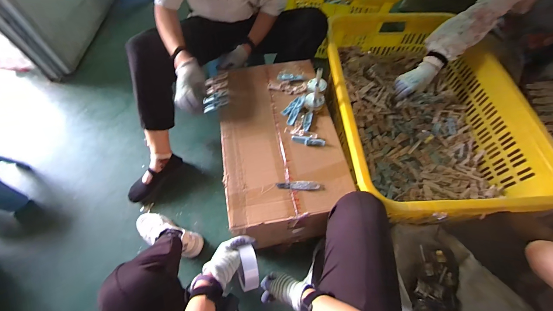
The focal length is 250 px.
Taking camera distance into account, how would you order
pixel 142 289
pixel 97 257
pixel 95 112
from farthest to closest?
pixel 95 112 → pixel 97 257 → pixel 142 289

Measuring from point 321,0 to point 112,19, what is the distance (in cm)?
125.9

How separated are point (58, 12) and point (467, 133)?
189.8 cm

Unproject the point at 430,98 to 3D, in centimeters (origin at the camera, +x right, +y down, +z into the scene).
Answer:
(63.5, -23.4, 103.5)

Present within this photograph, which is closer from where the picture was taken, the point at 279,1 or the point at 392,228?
the point at 392,228

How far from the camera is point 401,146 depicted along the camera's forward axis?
3.159 feet

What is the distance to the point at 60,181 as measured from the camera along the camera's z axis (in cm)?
101.9

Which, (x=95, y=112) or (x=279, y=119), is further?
(x=95, y=112)

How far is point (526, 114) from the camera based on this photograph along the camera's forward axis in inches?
28.87

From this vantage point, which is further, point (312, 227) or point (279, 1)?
point (279, 1)

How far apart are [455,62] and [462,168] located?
0.437 metres

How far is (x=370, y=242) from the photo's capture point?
1.725 ft

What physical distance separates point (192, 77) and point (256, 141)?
28.0 cm

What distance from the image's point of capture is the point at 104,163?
3.516 feet

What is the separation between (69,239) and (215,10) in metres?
1.029

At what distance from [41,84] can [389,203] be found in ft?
5.653

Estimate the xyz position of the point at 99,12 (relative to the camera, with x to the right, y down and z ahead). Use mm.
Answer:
(-1023, -827, 1445)

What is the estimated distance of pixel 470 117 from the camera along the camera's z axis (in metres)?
0.948

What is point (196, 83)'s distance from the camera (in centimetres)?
78.8

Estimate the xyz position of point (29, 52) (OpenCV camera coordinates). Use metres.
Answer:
(-1.116, -0.466, 1.132)

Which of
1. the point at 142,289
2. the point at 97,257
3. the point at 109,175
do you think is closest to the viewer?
the point at 142,289

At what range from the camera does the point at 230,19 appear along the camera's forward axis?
38.74 inches

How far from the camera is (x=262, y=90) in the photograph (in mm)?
845
